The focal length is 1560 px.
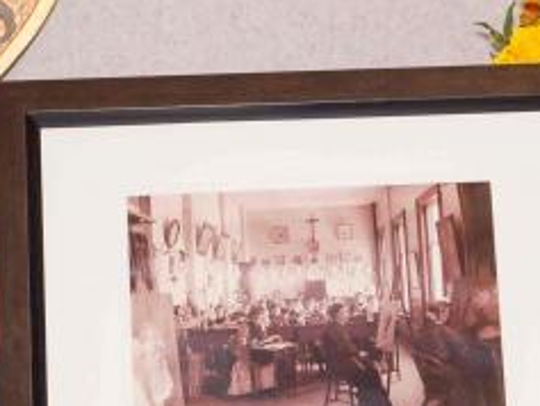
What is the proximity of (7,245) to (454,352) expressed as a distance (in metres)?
0.53

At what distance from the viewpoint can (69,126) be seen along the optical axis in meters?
1.83

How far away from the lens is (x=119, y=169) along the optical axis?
6.00ft

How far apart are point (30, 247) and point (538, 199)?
0.59 meters

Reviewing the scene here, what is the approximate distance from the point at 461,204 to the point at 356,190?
4.9 inches

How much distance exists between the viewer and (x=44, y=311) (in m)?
1.81

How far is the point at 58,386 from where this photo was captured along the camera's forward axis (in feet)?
5.90

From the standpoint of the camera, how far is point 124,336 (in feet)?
5.95

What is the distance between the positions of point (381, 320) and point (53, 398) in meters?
0.39

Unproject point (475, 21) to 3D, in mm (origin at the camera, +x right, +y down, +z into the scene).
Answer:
(356, -314, 2679)

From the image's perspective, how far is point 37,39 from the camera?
8.73 ft

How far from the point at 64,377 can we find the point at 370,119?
1.52ft

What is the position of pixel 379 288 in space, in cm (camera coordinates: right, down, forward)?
(13, 10, 184)

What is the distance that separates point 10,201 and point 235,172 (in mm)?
260

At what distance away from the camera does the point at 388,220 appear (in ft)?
6.02

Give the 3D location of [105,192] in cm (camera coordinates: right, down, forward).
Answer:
(-19, -1, 183)

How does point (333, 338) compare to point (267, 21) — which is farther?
point (267, 21)

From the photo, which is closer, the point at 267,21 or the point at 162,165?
the point at 162,165

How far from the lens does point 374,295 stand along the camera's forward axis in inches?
72.6

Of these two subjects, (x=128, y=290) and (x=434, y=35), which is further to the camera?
(x=434, y=35)

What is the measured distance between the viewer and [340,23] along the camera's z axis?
2685mm
